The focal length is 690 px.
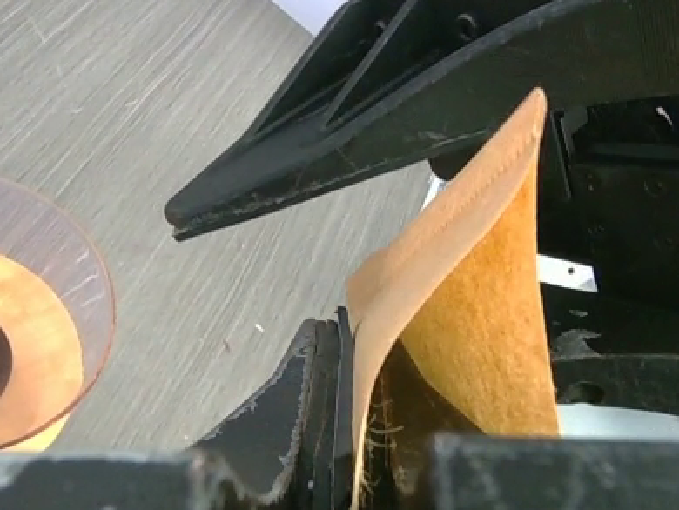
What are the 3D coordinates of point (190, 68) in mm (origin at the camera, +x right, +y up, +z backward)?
(-141, 177, -652)

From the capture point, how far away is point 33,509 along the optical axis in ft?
0.11

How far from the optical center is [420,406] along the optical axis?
0.301ft

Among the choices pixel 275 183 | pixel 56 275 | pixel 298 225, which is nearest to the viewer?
pixel 275 183

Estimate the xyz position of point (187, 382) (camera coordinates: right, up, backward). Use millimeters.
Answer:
(-114, -95, -518)

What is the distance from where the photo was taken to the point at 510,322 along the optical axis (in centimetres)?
9.6

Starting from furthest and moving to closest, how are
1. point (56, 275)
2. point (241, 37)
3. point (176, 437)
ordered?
point (241, 37) → point (176, 437) → point (56, 275)

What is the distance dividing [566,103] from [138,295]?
0.45 m

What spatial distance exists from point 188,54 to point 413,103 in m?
0.57

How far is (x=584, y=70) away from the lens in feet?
0.40

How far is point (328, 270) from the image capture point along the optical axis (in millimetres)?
639

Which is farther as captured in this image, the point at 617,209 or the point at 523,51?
the point at 617,209

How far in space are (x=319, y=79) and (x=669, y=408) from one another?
11.7 cm

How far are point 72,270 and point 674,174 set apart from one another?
0.25 metres

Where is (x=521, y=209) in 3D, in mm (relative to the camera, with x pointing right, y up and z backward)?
(25, 6, -92)

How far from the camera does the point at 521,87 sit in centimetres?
12.8

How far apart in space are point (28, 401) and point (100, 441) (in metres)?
0.16

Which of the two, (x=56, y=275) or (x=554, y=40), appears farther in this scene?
(x=56, y=275)

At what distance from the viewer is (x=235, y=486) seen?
4.0cm

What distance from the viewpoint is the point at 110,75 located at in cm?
59.9

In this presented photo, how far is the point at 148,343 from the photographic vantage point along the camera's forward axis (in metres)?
0.52

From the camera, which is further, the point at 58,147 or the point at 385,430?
the point at 58,147
